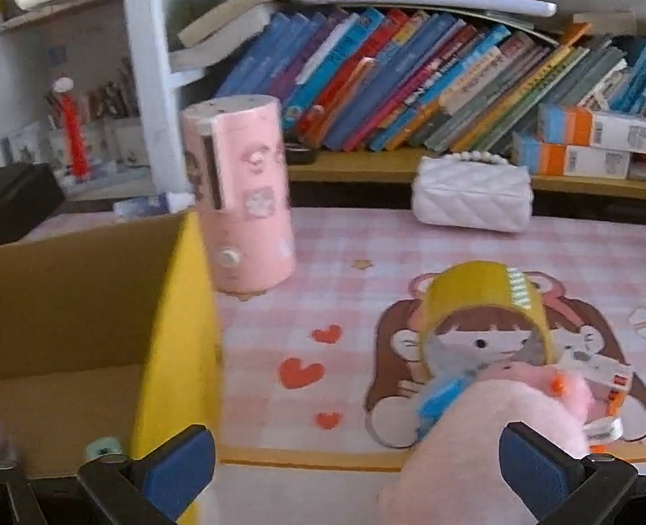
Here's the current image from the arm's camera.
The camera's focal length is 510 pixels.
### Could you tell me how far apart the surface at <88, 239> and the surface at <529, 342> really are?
29.5 centimetres

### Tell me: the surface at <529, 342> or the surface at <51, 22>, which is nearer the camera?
the surface at <529, 342>

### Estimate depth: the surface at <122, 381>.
36.1 centimetres

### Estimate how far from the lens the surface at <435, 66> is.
59.2 centimetres

